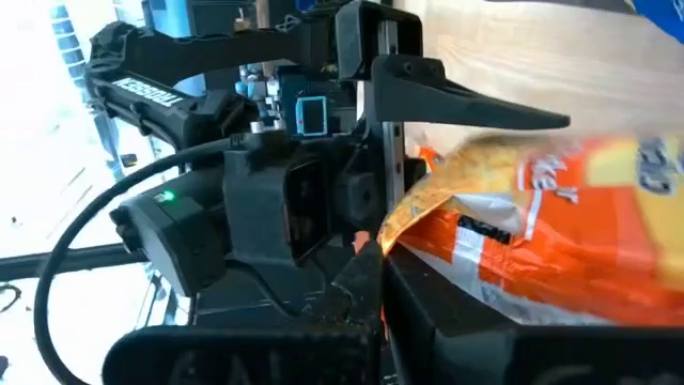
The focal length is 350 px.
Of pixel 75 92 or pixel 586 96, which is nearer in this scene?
pixel 586 96

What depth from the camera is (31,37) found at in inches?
117.58

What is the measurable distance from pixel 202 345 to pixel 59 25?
14.107 feet

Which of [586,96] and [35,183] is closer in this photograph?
[586,96]

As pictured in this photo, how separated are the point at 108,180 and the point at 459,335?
15.257 feet

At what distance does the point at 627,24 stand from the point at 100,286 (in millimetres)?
4029

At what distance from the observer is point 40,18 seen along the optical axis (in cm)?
303.6

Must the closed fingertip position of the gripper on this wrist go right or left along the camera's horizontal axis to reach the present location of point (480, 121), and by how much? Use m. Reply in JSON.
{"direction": "right", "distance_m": 0.050}

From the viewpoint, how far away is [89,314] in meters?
3.082

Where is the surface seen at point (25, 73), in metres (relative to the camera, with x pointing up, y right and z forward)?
(1.036, -2.727, 2.937)

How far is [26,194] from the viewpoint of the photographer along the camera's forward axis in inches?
113.80

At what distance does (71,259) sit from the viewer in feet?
1.998

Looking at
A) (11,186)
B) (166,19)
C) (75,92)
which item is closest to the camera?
(11,186)

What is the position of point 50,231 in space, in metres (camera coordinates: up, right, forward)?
(-0.339, -2.659, 3.108)

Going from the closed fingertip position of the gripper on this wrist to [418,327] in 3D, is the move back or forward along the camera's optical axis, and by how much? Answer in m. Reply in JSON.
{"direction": "back", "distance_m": 0.043}

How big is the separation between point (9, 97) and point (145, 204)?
377.5cm

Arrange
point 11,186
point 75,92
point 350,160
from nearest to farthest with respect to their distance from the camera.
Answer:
point 350,160, point 11,186, point 75,92

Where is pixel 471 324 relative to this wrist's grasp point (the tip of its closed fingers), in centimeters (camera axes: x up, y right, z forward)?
(-0.3, 1.1, -5.2)

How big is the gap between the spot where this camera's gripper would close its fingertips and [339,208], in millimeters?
79

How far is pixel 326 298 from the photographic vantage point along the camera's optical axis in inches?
2.65

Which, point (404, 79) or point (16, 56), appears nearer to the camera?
point (404, 79)

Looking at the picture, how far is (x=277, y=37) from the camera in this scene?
0.501 meters

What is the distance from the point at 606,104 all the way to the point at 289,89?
2.479 m

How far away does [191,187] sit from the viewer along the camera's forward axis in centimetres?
19.5

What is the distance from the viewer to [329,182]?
188 mm

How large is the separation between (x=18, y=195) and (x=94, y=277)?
0.928 m

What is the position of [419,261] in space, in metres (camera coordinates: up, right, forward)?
(-0.017, 0.019, 0.087)
